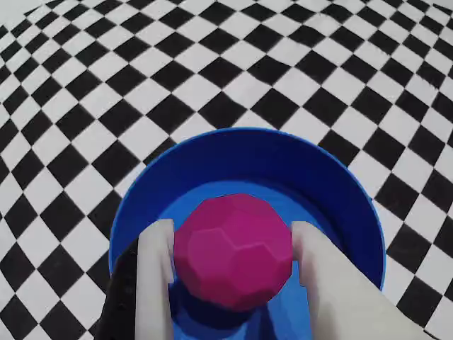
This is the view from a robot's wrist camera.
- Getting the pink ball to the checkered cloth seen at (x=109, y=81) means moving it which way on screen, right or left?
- left
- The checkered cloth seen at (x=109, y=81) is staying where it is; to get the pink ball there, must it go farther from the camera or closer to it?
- farther
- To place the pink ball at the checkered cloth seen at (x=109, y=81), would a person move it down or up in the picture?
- up
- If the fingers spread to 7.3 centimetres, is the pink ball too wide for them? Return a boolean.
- false
